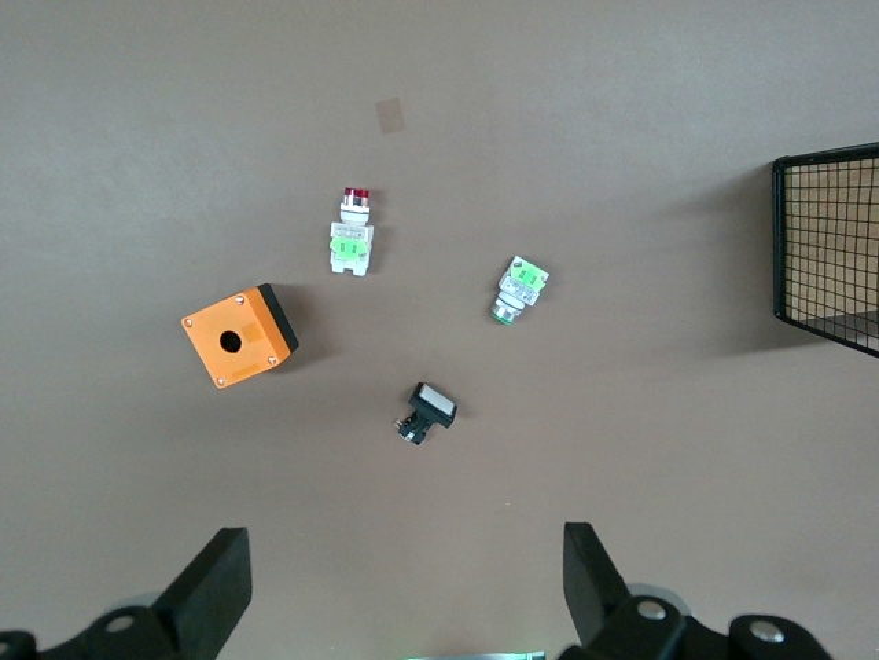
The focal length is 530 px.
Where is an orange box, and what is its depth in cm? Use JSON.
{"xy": [242, 336], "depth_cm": 50.5}
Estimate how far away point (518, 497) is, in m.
0.604
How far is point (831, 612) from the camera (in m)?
0.624
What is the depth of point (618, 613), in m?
0.106
